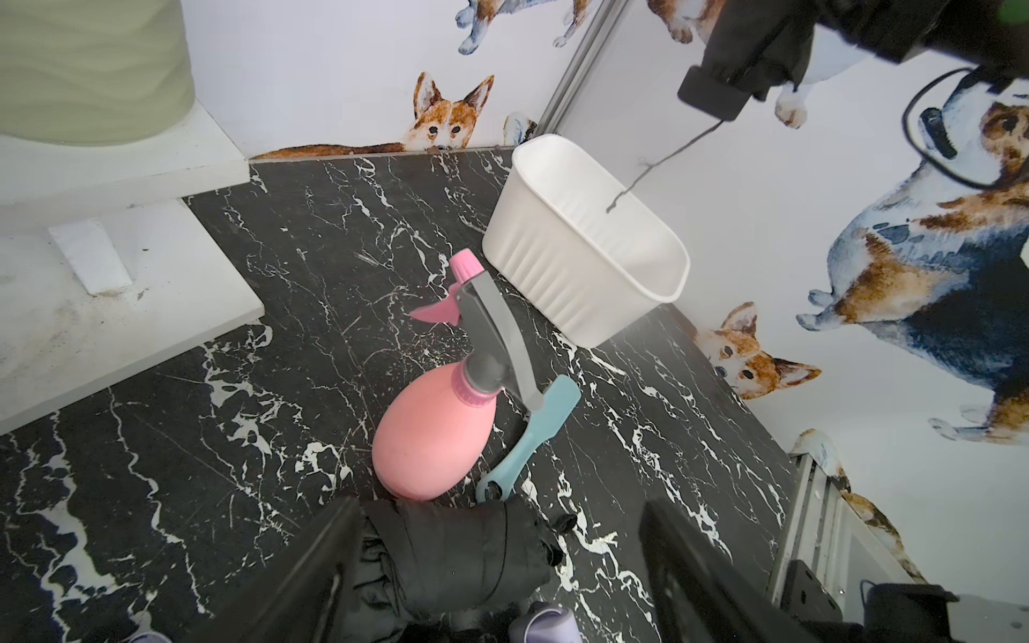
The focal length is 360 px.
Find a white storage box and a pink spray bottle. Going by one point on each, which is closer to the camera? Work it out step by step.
White storage box: pixel (595, 264), depth: about 38.5 cm
Pink spray bottle: pixel (434, 430), depth: about 23.2 cm
Comparison: 23.2 < 38.5
Answer: pink spray bottle
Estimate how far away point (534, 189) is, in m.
0.380
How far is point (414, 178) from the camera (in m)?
0.516
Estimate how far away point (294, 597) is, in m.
0.064
